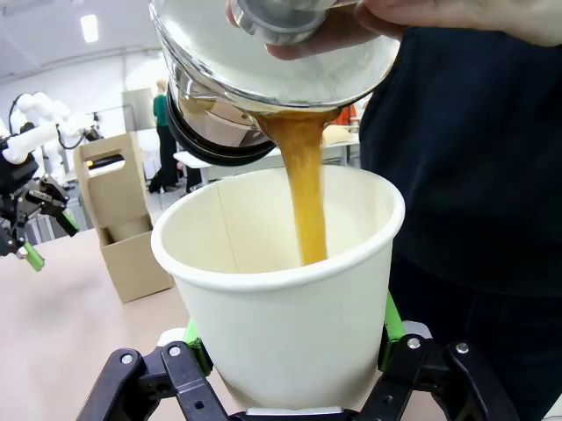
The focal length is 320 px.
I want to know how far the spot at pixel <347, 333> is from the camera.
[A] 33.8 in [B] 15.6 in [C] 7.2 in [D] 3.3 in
[D] 3.3 in
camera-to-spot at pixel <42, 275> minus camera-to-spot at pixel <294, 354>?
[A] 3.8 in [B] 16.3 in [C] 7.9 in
[B] 16.3 in
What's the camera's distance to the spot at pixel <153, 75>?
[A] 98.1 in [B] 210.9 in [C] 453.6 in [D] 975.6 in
[B] 210.9 in
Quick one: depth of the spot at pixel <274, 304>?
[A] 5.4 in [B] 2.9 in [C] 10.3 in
[B] 2.9 in
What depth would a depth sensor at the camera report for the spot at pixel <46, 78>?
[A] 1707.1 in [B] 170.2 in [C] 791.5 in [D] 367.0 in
[B] 170.2 in
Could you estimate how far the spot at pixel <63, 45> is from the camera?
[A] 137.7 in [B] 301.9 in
[A] 137.7 in
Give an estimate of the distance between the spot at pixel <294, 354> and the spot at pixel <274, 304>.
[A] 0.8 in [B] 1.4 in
[A] 0.8 in
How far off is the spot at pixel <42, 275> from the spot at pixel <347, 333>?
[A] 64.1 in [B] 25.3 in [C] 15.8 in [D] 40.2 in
[B] 25.3 in
